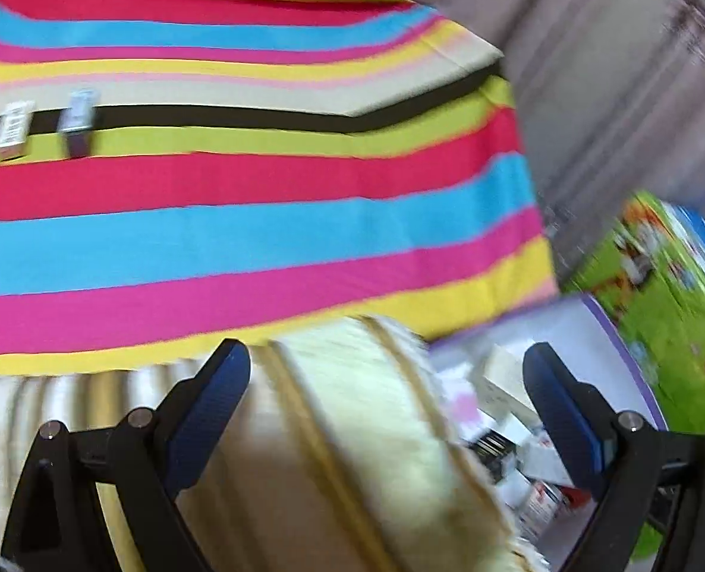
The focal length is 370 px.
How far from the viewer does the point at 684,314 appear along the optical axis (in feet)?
1.48

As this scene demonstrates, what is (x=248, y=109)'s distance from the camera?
360 millimetres

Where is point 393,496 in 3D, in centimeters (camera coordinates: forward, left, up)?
(13.0, -1.4, -8.6)

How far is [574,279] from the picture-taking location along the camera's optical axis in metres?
0.66

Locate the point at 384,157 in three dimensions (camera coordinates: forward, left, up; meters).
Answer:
(0.395, -0.036, 0.146)

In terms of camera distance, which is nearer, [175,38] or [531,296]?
[531,296]

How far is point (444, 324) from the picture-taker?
0.29m

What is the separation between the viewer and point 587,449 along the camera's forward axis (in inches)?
2.58

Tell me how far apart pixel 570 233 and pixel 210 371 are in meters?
1.16

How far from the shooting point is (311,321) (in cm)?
24.8

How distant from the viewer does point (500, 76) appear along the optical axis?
0.40 m

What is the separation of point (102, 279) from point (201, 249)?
77 mm

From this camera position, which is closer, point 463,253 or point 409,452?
point 409,452

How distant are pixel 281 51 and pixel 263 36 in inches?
1.83

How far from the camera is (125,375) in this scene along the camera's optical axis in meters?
0.15

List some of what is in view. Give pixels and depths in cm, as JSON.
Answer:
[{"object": "striped cloth", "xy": [263, 204], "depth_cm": 29.2}]

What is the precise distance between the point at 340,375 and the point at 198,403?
0.307 ft

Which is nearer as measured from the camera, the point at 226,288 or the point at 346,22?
the point at 226,288
